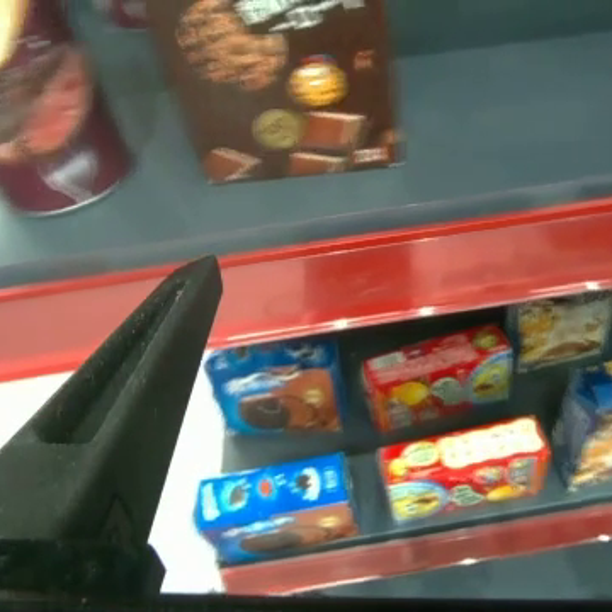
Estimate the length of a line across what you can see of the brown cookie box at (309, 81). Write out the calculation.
Real size ~ 8.6 cm
Edges: (174, 93), (393, 75)
Size in pixels = sqrt((393 - 174)**2 + (93 - 75)**2) = 220 px
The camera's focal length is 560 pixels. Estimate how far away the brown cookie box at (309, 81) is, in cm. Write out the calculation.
Depth = focal length * real size / size in pixels = 560 * 8.6 / 220 = 21.9 cm
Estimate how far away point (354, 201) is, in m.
0.240
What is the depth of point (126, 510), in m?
0.083
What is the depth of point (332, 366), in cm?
53.9
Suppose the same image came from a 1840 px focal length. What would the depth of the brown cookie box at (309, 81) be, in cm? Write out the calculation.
Depth = focal length * real size / size in pixels = 1840 * 8.6 / 220 = 71.9 cm
